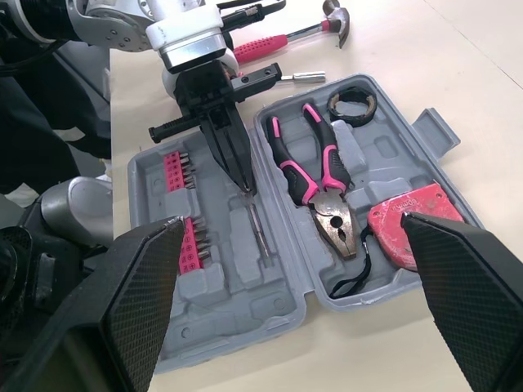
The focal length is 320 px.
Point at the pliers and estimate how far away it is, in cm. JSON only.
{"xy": [331, 212], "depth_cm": 23.8}
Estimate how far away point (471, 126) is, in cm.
28.3
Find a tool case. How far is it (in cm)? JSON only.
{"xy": [237, 302], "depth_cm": 23.5}
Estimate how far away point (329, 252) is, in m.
0.227
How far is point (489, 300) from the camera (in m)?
0.063
